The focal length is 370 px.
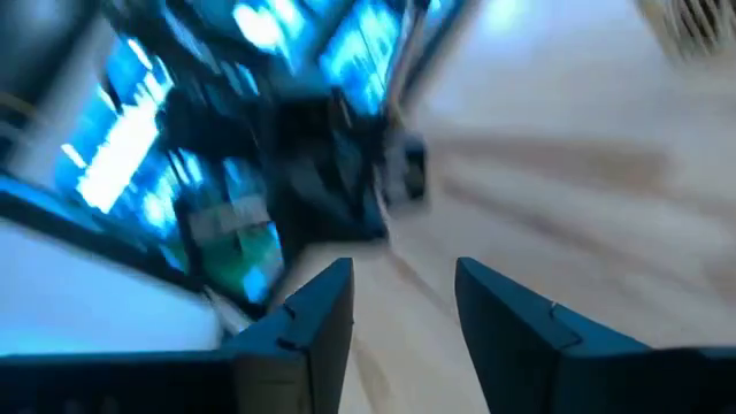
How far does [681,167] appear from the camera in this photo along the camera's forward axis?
0.231 m

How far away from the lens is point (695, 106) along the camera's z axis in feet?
0.798

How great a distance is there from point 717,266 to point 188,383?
254 millimetres

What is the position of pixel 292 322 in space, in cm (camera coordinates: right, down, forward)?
(-1.5, 2.1, 6.6)

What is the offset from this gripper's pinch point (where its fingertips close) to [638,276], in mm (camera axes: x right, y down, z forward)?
(147, 23, 111)

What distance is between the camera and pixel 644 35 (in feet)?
0.993

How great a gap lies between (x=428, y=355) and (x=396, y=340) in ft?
0.156

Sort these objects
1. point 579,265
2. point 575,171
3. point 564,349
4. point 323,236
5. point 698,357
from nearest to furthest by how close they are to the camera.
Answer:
point 698,357 < point 564,349 < point 323,236 < point 579,265 < point 575,171

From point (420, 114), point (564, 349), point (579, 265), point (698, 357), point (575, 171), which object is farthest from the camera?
point (420, 114)

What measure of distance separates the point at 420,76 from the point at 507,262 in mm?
414

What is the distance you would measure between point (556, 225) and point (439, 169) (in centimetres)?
18.0

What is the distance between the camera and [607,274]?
0.770ft

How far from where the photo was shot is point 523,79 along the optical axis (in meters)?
0.399

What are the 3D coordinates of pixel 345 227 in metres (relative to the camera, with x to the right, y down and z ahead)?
(-0.017, 0.012, 0.218)

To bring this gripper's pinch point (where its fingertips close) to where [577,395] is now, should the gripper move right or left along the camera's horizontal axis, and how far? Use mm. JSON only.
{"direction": "right", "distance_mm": 19}

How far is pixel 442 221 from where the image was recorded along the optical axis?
390mm

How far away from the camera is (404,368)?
33.0cm

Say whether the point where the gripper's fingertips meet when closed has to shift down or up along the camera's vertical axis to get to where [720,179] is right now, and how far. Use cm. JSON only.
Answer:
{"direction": "up", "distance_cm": 3.4}

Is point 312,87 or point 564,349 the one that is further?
point 312,87

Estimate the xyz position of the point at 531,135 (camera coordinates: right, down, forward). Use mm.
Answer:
(147, -67, 349)

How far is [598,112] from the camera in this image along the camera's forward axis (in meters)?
0.302

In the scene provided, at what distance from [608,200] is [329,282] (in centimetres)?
24.5

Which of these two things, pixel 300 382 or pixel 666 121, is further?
pixel 666 121

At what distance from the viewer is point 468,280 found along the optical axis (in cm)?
9.4

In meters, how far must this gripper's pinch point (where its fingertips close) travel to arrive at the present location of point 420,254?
0.285

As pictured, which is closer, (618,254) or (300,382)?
(300,382)

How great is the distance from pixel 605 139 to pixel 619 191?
5.1cm
